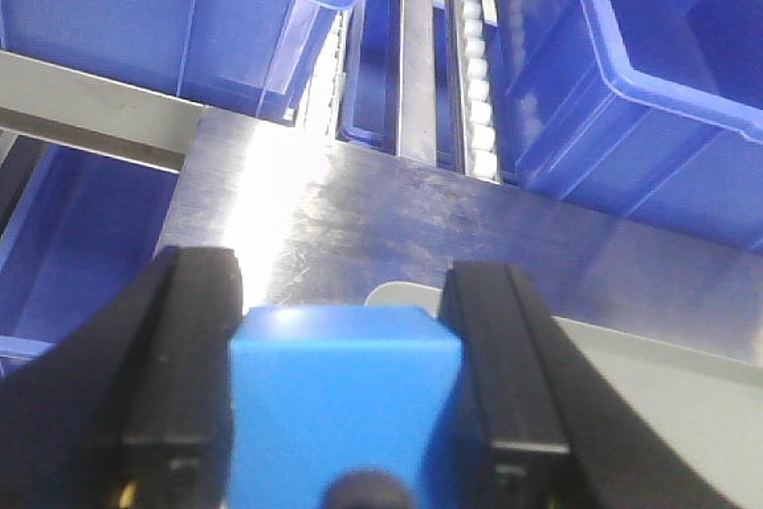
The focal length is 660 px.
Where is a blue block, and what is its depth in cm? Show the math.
Position in the image: (347, 403)
Edges: (234, 405), (444, 410)
Size in the image = sqrt((444 - 234)**2 + (410 - 405)**2) = 210 px
Real size ~ 3.0 cm
Distance = focal length * real size / size in the image = 660 * 3.0 / 210 = 9.4 cm
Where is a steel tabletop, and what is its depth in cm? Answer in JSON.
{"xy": [314, 204], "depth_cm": 47.5}
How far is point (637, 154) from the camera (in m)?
0.532
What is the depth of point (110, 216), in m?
1.013
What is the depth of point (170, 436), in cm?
7.6
